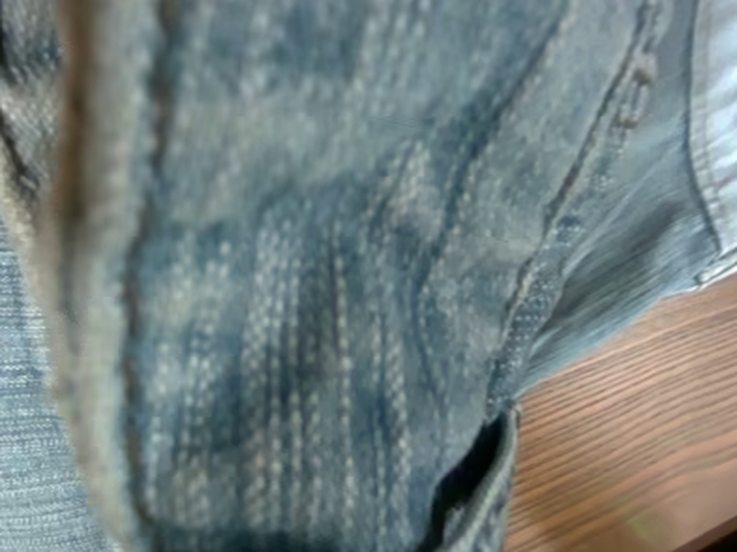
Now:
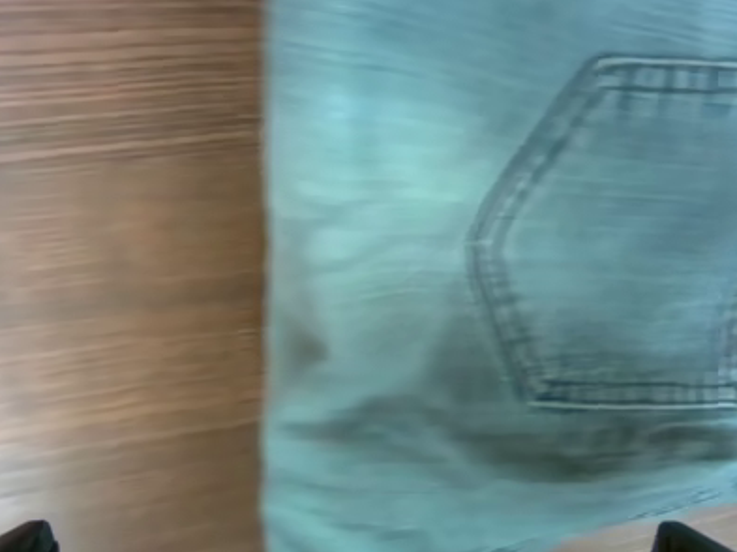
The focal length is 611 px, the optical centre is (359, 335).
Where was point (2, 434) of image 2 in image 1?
out of view
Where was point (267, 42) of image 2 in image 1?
out of view
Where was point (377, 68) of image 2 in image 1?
out of view
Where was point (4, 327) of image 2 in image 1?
out of view
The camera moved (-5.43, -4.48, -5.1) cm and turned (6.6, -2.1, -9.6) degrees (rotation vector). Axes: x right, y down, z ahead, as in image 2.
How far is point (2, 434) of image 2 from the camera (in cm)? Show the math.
Same point in image 1: out of view, so can't triangulate
Estimated depth ≈ 20.9 cm
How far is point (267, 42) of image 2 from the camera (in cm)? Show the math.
Same point in image 1: out of view, so can't triangulate
Estimated depth ≈ 18.6 cm
